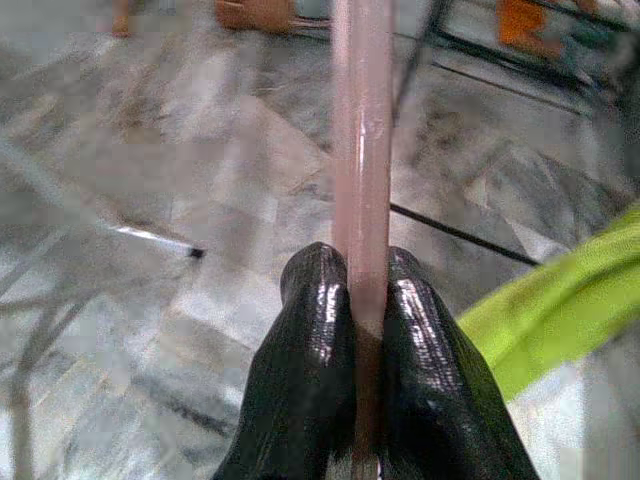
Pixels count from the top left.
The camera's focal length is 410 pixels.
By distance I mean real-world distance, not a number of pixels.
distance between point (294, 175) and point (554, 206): 68.2 centimeters.
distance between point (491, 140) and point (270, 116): 63.1 centimeters.
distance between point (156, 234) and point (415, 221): 59.3 centimeters.
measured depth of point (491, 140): 115.9 centimeters.
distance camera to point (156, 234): 88.4 centimeters.
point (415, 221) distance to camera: 97.1 centimeters.
